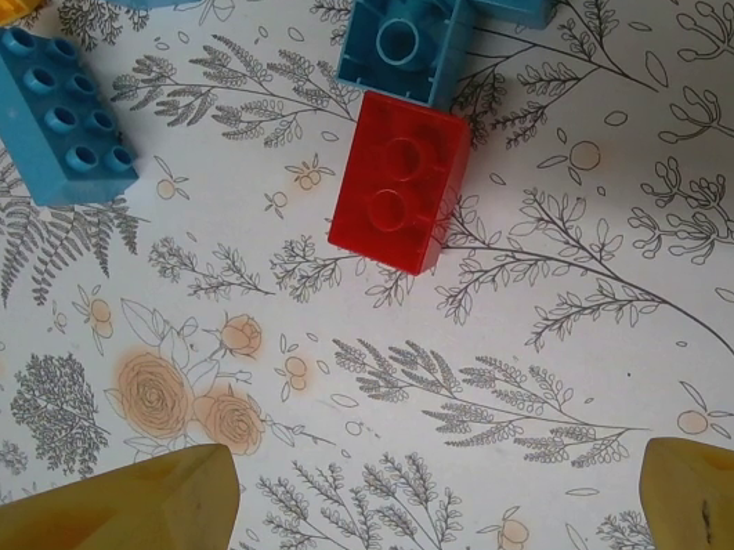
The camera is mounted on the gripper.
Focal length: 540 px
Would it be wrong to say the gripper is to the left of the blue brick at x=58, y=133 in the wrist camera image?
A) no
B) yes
B) yes
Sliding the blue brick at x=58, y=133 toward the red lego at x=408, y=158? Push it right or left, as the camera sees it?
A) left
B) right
B) right
